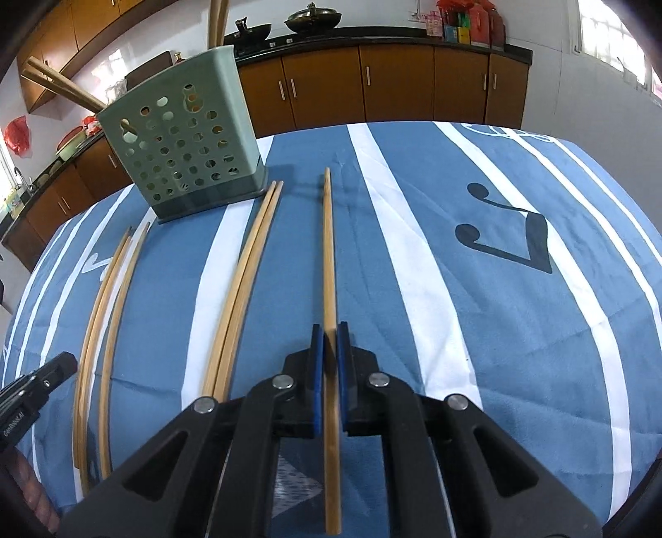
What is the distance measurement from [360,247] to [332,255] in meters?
0.020

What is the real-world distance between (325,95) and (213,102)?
46.79 inches

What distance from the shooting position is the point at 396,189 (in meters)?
0.204

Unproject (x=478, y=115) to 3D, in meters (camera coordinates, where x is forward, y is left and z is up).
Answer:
(1.154, -0.920, 0.954)

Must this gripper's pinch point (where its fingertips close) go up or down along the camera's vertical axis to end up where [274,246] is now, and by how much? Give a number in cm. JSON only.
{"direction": "up", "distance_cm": 5.3}

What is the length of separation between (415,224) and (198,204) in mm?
197

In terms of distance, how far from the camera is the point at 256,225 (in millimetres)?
185

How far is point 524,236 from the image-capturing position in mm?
155

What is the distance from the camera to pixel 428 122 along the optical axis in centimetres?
30.9

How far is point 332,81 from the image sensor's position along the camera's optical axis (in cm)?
100.6

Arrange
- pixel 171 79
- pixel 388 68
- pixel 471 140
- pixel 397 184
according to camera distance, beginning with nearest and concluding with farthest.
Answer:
pixel 171 79 < pixel 397 184 < pixel 471 140 < pixel 388 68

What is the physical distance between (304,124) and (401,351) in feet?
4.399

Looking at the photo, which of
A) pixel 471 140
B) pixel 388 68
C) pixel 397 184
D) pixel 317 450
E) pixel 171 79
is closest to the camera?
pixel 317 450

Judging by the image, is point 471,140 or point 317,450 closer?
point 317,450

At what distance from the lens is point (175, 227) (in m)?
0.216

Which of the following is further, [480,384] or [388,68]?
[388,68]

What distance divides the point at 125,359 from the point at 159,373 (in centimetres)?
4.1

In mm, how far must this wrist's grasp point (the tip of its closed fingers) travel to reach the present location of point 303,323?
19

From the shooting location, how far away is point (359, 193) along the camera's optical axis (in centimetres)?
20.5

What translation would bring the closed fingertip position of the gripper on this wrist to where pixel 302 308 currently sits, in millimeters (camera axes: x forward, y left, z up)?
(14, 17, 15)

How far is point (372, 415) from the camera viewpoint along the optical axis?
0.067 metres

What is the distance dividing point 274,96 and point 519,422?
4.530ft

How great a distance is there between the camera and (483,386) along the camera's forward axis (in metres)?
0.100

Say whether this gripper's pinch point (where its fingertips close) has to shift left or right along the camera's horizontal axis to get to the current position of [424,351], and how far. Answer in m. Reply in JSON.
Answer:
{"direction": "right", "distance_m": 0.047}

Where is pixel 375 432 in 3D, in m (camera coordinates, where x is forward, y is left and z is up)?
(0.067, -0.014, -0.051)

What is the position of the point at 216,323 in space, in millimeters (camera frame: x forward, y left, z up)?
(144, 70, -33)

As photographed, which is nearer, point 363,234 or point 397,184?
point 363,234
